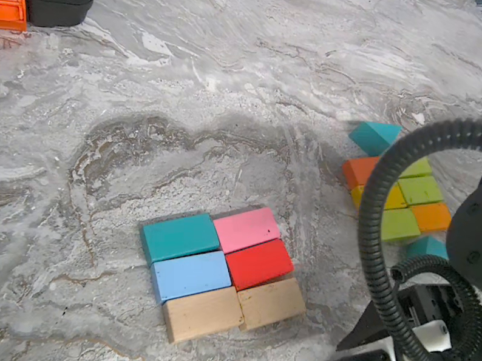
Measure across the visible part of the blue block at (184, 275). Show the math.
True size ≈ 6.0 cm
Edge pixels: (154, 283), (226, 266)
Size in the image = sqrt((226 - 154)^2 + (283 - 266)^2) = 74 px
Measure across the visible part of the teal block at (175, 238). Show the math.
True size ≈ 6.1 cm
Edge pixels: (143, 245), (215, 230)
Size in the image = sqrt((215 - 143)^2 + (245 - 230)^2) = 74 px
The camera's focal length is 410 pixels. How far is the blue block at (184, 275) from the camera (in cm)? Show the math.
Distance from the camera = focal length * true size / size in the image = 410 * 6.0 / 74 = 33.2 cm
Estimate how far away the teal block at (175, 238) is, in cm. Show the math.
Distance from the camera = focal length * true size / size in the image = 410 * 6.1 / 74 = 33.8 cm
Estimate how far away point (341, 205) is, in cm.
43.0
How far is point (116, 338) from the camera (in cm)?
29.9
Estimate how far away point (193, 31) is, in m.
0.448
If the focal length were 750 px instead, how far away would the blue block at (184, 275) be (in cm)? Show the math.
Distance from the camera = focal length * true size / size in the image = 750 * 6.0 / 74 = 60.8 cm
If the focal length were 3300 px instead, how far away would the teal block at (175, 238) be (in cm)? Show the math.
Distance from the camera = focal length * true size / size in the image = 3300 * 6.1 / 74 = 272.0 cm
